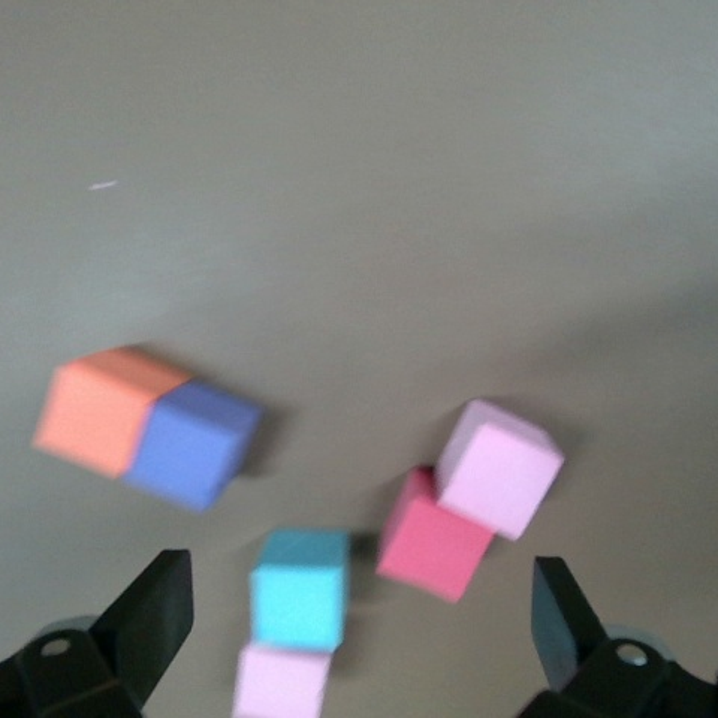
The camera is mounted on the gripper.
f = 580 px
Query: Which sideways error, left or right from the camera's view, does the pink cube at x=280, y=684 have when the gripper is the reference?
Result: left
Query: Suppose the placed red block at x=100, y=400 and the pink cube at x=280, y=684 swapped positions. From the camera's view, which side of the placed red block at x=100, y=400 would the pink cube at x=280, y=684 sit on, right or left?
Result: left
Query: Cutting away the image from the top down, is the light blue block at x=299, y=575 gone before the pink cube at x=280, y=684?
Result: yes
